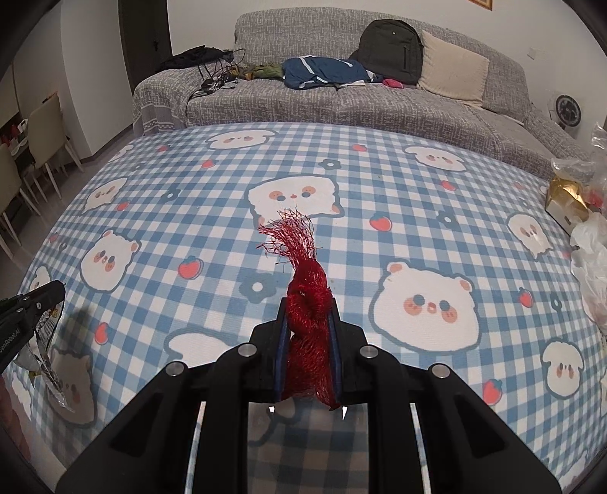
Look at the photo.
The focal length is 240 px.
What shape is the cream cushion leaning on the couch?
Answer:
The cushion is roughly square.
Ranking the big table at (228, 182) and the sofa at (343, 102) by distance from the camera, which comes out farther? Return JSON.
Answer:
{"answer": "sofa"}
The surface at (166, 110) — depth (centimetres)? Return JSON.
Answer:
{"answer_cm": 76}
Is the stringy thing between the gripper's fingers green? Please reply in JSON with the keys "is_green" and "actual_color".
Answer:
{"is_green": false, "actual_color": "red"}
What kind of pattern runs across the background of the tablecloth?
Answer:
It has a blue and white gingham check.
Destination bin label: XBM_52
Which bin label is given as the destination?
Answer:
XBM_52
